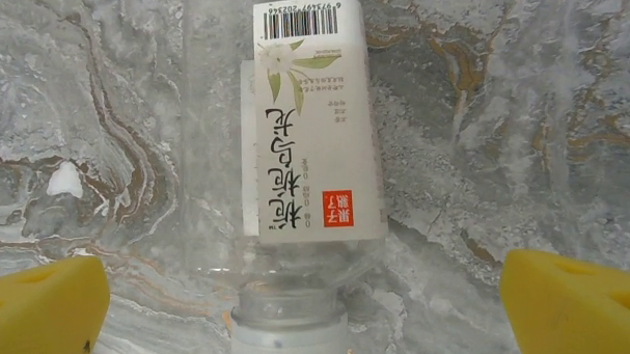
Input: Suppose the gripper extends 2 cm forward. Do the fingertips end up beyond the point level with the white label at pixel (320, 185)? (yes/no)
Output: no
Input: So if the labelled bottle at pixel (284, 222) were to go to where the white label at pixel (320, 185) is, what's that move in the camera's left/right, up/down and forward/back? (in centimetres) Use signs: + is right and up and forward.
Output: [+1.1, +1.1, +0.1]
